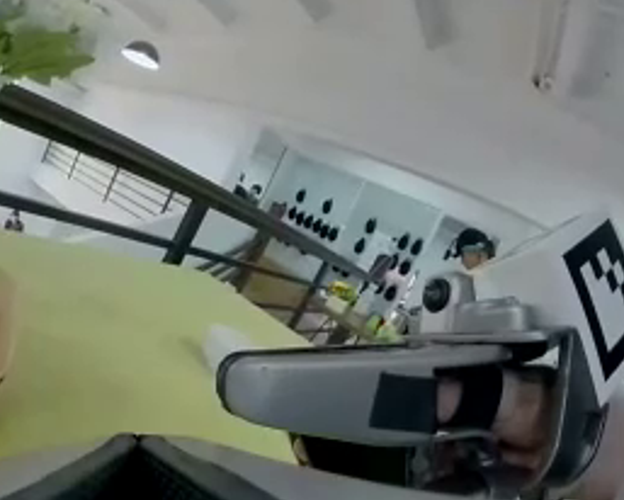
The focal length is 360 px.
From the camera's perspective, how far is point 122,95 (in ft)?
17.73

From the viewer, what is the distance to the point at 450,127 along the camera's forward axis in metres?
4.22

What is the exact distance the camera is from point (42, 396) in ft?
0.75

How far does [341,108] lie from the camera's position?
4573 mm

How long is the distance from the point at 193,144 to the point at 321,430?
5703 millimetres

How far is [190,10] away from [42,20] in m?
5.65

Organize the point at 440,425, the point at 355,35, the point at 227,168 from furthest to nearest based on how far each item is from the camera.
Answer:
the point at 227,168 > the point at 355,35 > the point at 440,425

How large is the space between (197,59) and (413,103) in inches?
124.03

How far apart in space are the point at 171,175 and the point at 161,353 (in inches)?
25.45

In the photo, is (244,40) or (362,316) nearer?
(362,316)

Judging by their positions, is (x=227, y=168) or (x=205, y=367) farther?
(x=227, y=168)

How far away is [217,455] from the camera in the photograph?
0.09m

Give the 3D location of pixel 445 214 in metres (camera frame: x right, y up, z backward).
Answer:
(2.010, 0.513, -5.927)

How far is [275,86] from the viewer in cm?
479.9

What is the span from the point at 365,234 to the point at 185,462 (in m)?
6.16

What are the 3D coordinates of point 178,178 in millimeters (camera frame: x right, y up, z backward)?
(-361, 207, -981)

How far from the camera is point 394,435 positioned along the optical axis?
0.435ft

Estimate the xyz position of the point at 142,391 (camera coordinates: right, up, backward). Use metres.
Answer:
(-0.163, -0.150, -0.333)

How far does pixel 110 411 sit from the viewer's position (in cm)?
27.3

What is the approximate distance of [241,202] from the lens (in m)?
1.34

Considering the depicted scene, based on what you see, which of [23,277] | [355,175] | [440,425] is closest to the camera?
[440,425]

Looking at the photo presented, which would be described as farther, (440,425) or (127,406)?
(127,406)

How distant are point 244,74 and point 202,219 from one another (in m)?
4.44
